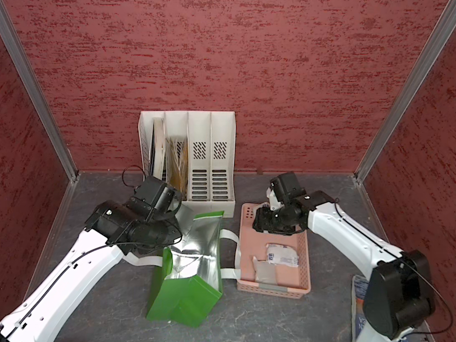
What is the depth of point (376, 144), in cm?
112.1
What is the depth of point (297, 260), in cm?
95.7
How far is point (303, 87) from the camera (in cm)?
97.7
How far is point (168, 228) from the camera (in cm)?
64.6
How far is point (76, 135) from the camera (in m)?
1.131
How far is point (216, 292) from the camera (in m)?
0.664
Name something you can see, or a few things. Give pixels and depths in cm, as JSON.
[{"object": "white file organizer rack", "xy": [188, 155], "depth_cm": 104.5}]
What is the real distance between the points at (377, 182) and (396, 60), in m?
0.451
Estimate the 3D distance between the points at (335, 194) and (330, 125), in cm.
26.5
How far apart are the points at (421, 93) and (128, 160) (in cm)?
104.0
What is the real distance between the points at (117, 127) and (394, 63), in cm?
92.6
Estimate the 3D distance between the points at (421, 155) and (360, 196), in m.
0.296
